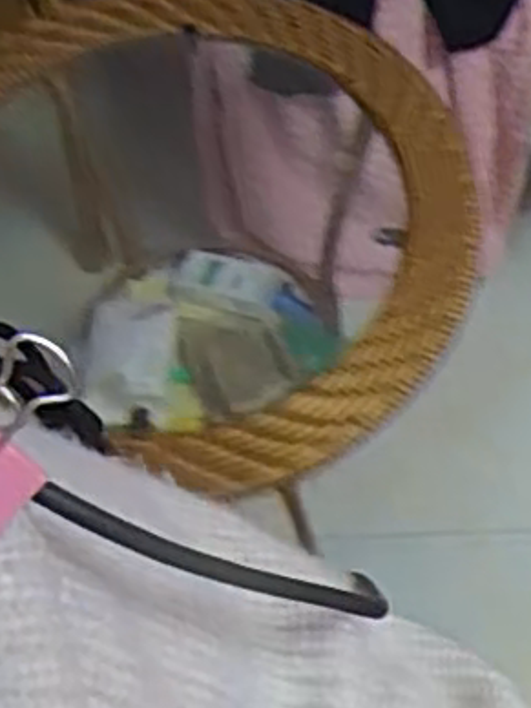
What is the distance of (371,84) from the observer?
1207mm

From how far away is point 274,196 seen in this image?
1643 mm

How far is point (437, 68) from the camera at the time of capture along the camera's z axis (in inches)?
57.20

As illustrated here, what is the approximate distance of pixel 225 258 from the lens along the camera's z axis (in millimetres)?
1425

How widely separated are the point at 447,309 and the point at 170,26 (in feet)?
1.491

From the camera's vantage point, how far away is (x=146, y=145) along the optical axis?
1404 millimetres

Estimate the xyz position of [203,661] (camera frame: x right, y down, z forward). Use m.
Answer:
(-0.015, 0.076, 0.297)

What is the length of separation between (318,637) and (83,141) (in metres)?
1.055

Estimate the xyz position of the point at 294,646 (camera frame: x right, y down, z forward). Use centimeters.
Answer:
(0.8, 8.2, 33.3)

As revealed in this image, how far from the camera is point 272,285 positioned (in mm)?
1419

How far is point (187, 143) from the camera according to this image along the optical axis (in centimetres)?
151.6

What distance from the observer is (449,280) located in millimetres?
1064

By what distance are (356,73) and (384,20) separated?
23.1 centimetres

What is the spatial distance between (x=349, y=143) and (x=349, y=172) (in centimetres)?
5.6

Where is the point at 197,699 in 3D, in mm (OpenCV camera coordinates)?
(-16, 84, 293)

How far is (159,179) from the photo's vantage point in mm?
1449
